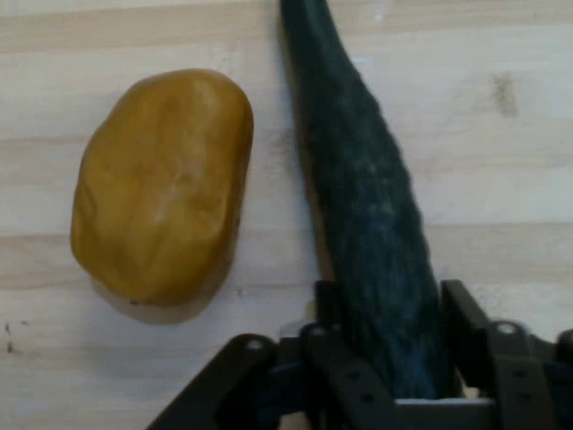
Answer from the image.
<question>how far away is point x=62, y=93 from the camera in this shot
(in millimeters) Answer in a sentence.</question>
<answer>Along the camera's viewing axis, point x=62, y=93 is 269 millimeters out.</answer>
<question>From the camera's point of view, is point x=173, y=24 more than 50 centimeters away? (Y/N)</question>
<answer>N</answer>
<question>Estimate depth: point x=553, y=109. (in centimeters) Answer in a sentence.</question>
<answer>Point x=553, y=109 sits 24.3 centimeters from the camera.</answer>
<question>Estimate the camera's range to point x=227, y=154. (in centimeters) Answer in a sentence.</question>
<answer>From where the picture was taken, point x=227, y=154 is about 20.4 centimeters away.</answer>
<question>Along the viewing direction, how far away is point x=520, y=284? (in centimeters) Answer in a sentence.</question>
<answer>The camera is separated from point x=520, y=284 by 21.8 centimeters.</answer>
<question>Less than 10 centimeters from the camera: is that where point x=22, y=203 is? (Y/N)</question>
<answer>N</answer>
